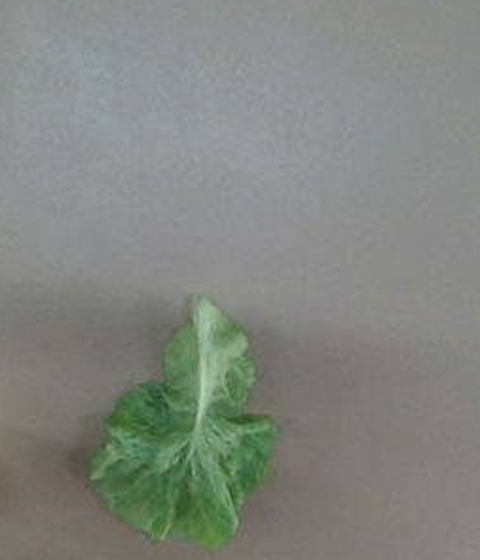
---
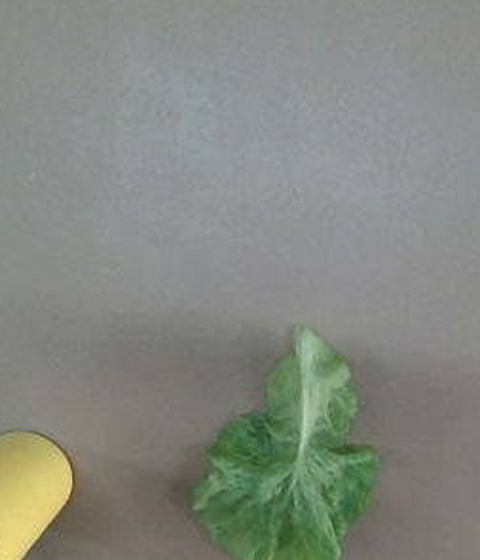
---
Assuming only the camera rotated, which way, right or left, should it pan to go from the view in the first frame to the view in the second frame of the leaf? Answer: left
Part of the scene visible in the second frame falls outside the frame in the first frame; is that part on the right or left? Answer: left
